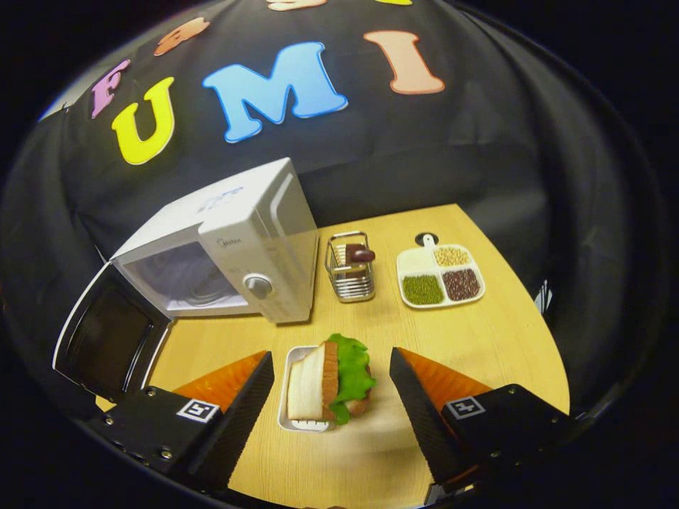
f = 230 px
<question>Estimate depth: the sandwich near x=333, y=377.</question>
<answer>Roughly 0.201 meters from the viewpoint.</answer>
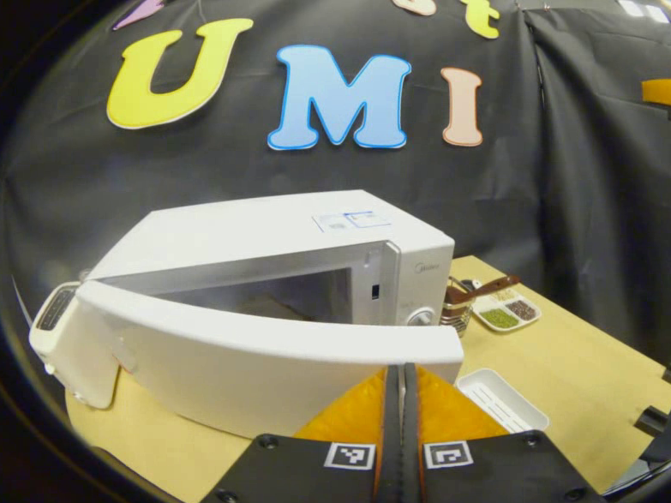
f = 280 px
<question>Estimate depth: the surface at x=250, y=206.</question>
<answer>Roughly 0.453 meters from the viewpoint.</answer>
